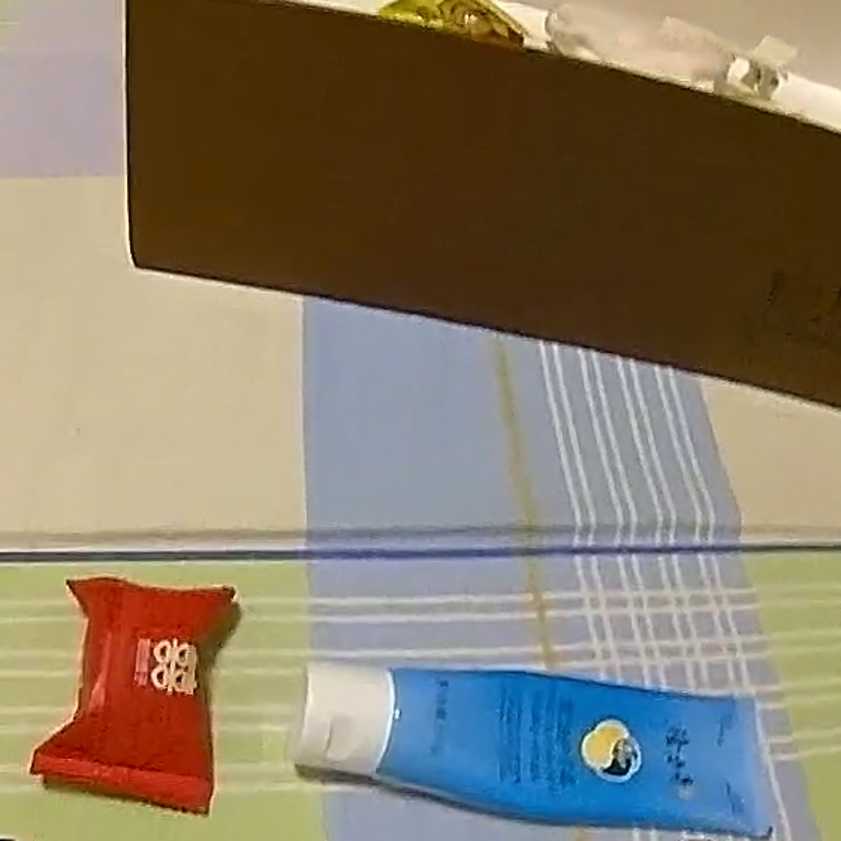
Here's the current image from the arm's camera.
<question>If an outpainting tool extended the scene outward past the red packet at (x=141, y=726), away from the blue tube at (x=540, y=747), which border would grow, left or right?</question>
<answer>left</answer>
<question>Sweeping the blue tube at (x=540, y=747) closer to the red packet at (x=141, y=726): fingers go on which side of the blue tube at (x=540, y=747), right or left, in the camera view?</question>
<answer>right</answer>
